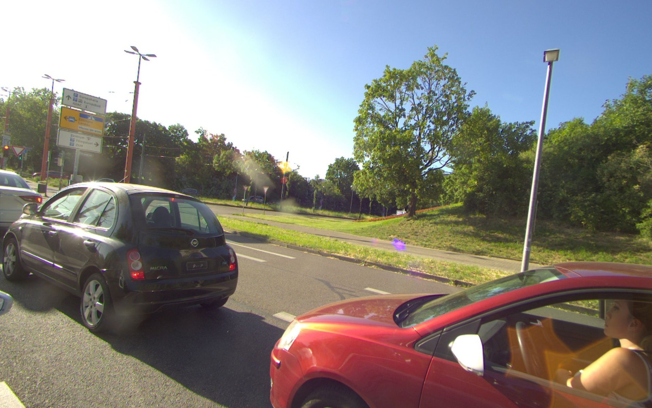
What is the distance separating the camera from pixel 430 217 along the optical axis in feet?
77.4

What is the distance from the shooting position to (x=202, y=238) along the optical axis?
3981 mm

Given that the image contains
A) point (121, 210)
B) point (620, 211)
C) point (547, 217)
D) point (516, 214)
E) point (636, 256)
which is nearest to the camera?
point (121, 210)

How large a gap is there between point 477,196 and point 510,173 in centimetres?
261

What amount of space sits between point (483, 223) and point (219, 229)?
18871 millimetres

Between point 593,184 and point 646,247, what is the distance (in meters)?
4.75

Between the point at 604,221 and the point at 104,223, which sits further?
the point at 604,221

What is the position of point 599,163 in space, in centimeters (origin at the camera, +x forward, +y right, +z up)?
(1922, 1561, 277)

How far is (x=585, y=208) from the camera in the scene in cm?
1689

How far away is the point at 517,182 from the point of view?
19.8 m

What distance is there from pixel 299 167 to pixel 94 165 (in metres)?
40.1

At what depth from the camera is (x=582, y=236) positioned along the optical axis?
53.5 feet

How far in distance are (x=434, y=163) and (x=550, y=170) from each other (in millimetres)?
7556

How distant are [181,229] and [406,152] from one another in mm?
22662

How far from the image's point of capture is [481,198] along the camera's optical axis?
68.9 feet

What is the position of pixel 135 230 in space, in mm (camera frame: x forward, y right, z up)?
(3484, -1995, -176)

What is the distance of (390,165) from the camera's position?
23.3m

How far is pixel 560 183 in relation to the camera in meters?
18.6

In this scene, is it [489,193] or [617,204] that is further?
[489,193]

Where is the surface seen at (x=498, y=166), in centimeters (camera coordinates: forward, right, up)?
(2032, 1037, 269)

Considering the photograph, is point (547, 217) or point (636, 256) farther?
point (547, 217)

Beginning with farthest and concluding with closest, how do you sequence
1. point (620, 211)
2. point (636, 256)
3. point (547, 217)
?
point (547, 217)
point (620, 211)
point (636, 256)

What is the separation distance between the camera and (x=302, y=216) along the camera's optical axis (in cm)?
4175
